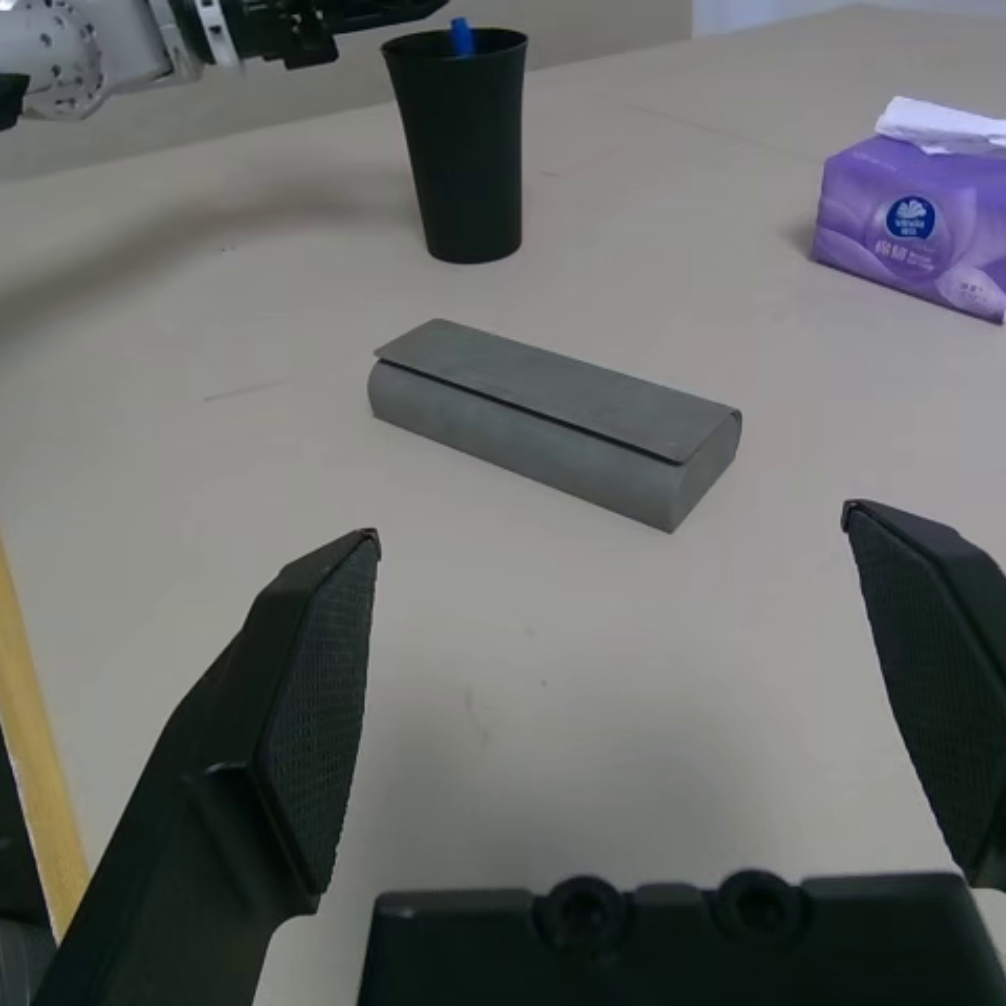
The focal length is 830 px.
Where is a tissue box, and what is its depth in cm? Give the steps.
Position in the image: (979, 235)
Opposite edges: (959, 310), (972, 155)
Size in the image = √((972 − 959)² + (310 − 155)²) = 156 px
Real size ≈ 8.1 cm
Depth = focal length × real size ÷ size in the image = 830 × 8.1 ÷ 156 = 43.1 cm
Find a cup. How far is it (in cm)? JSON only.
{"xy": [457, 99], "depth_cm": 44.4}
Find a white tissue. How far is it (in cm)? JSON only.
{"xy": [942, 130], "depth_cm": 43.9}
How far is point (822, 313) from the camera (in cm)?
44.4
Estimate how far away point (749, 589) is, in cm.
29.0
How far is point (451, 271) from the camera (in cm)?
50.6
